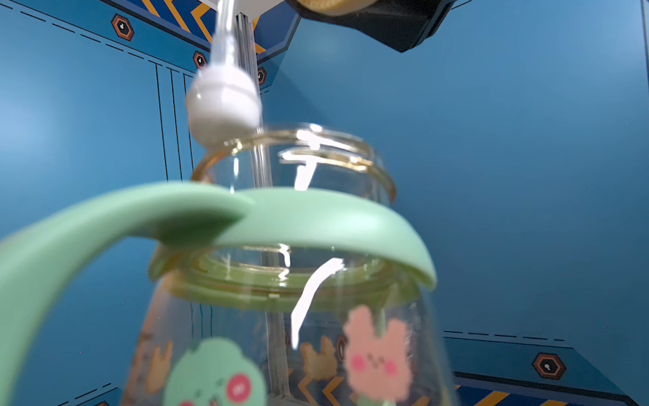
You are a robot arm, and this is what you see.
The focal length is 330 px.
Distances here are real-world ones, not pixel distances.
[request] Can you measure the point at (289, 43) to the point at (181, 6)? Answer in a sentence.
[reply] The direct distance between the point at (289, 43) and the point at (181, 6) works out to 27 centimeters.
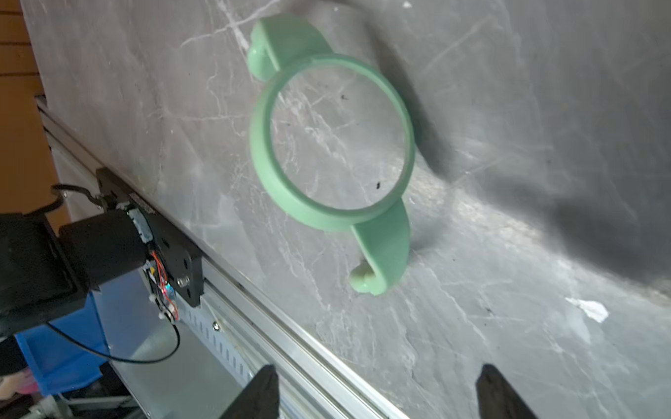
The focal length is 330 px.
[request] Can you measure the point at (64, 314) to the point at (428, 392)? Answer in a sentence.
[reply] The direct distance between the point at (64, 314) and the point at (428, 392) works out to 32 centimeters.
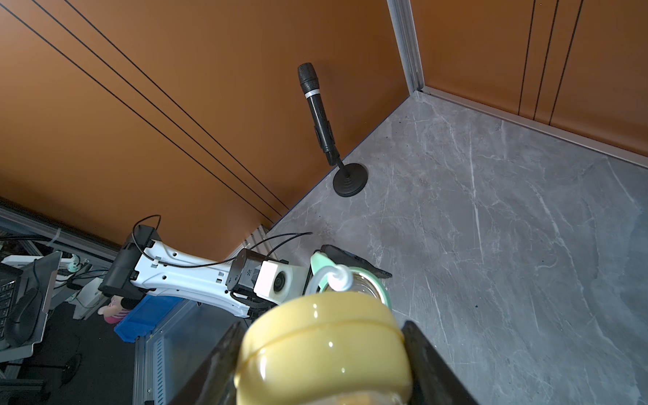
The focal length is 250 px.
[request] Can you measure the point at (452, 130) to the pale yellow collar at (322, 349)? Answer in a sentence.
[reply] The direct distance between the point at (452, 130) and the pale yellow collar at (322, 349) works out to 76 centimeters.
